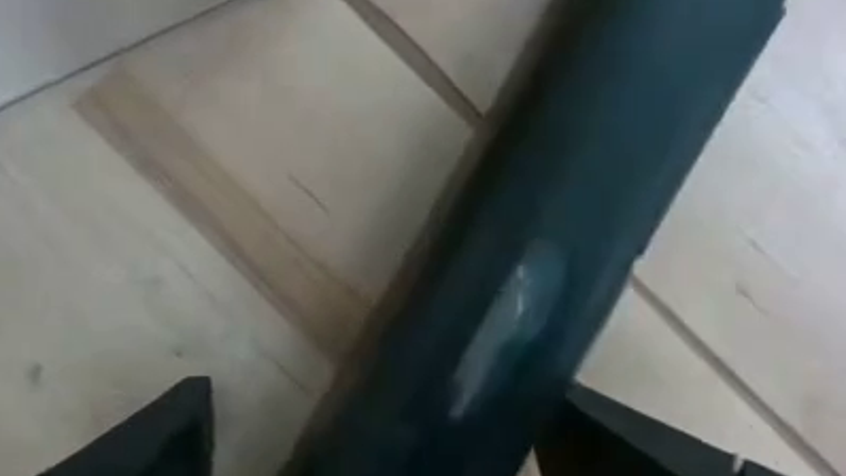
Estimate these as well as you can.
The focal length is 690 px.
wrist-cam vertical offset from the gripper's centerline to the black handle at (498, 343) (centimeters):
up 2
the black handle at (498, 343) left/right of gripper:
right
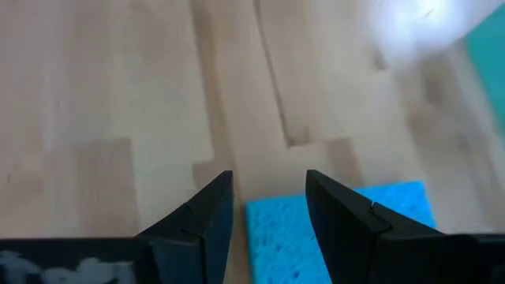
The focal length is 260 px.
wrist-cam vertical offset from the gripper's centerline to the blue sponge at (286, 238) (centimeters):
down 4
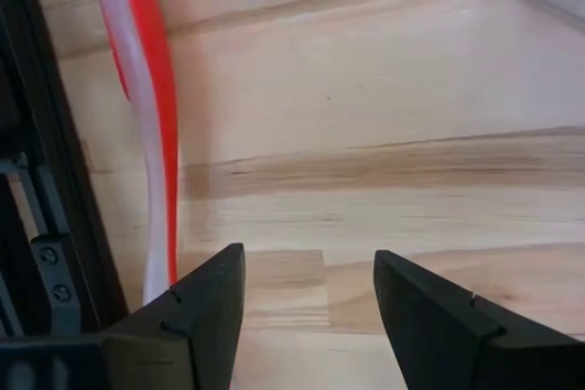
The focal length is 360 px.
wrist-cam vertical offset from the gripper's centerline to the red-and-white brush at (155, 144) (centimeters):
up 2
